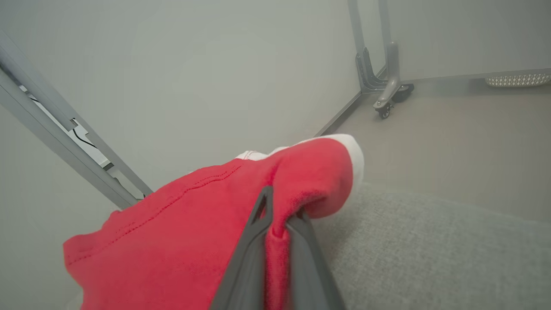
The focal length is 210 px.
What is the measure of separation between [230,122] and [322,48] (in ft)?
1.424

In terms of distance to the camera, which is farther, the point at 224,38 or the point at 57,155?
the point at 224,38

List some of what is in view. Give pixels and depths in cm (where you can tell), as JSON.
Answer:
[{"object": "castor wheel", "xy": [385, 113], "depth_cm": 87.9}, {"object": "garment", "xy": [181, 233]}]

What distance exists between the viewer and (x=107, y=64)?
392 mm

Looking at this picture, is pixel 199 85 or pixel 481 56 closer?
pixel 199 85

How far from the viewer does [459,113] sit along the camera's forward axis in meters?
0.716

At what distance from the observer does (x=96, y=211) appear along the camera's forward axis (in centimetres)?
42.8

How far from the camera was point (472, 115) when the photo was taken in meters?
0.675

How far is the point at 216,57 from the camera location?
519mm

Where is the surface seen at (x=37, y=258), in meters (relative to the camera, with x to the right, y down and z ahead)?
(-0.445, 0.162, 0.377)

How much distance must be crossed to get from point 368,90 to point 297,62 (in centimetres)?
43.9

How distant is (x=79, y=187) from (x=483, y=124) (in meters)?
1.063

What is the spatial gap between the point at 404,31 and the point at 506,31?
0.286 metres

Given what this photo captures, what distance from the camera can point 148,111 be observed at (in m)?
0.456

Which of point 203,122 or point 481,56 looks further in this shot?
point 481,56

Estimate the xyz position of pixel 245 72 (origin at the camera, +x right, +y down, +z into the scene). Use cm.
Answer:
(-8.0, -27.3, 57.6)

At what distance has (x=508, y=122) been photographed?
1.915 feet

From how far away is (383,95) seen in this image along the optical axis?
0.870 m
